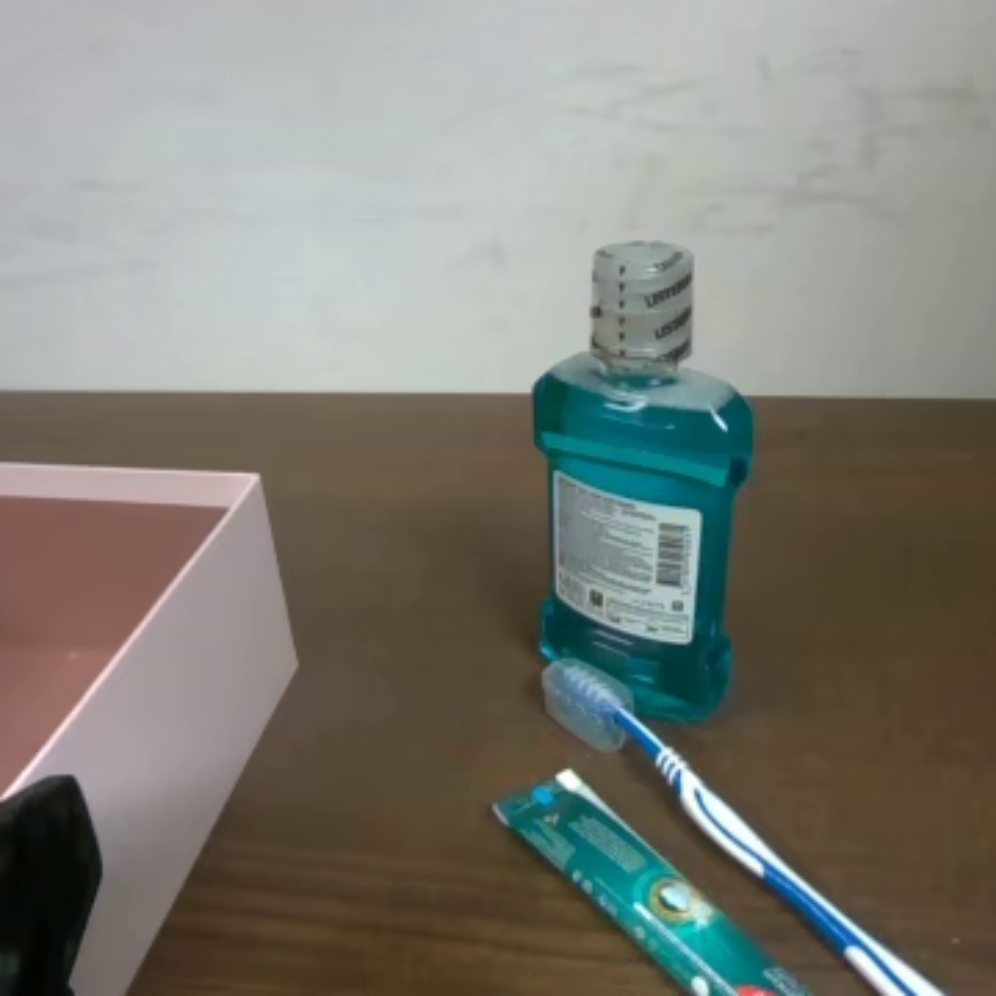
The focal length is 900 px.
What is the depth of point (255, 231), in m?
0.60
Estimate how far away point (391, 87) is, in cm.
54.6
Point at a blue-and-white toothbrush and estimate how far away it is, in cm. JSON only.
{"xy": [590, 701], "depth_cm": 32.9}
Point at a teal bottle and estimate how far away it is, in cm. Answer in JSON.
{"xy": [646, 424], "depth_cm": 28.9}
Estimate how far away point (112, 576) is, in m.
0.37
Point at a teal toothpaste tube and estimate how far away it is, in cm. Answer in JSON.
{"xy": [565, 820], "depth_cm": 29.5}
